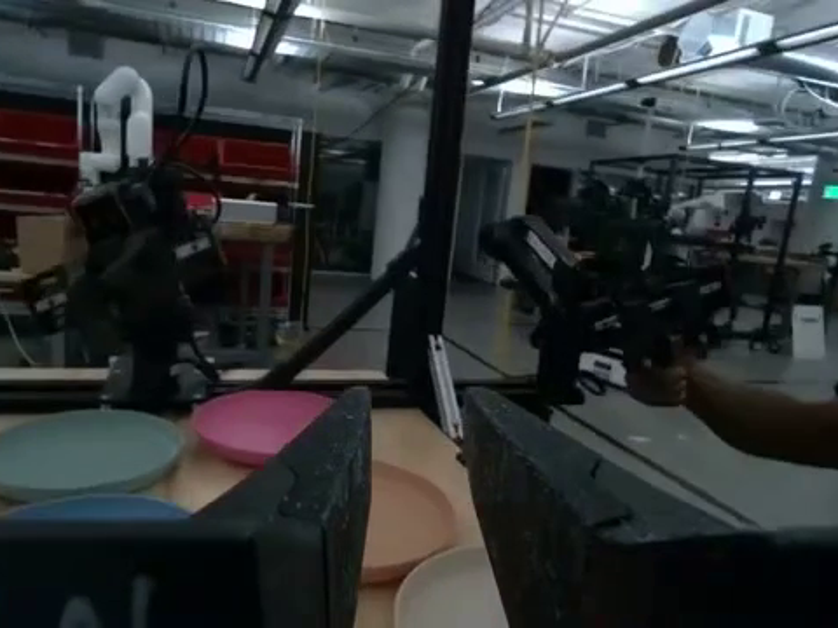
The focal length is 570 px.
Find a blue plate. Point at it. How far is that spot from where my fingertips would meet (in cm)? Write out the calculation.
Where the fingertips would meet: at (428, 418), depth: about 11.0 cm
Blue plate: at (89, 506), depth: about 45.1 cm
Ahead = object depth - fingertip depth = 45.1 - 11.0 = 34.1 cm
Right of the fingertips: about -24.0 cm
Down from the fingertips: about 13.1 cm
Distance = sqrt(ahead^2 + right^2 + down^2) = sqrt(34.1^2 + (-24.0)^2 + 13.1^2) = 43.7 cm
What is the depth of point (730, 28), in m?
4.061
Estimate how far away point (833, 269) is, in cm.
435.6
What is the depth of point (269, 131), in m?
3.948
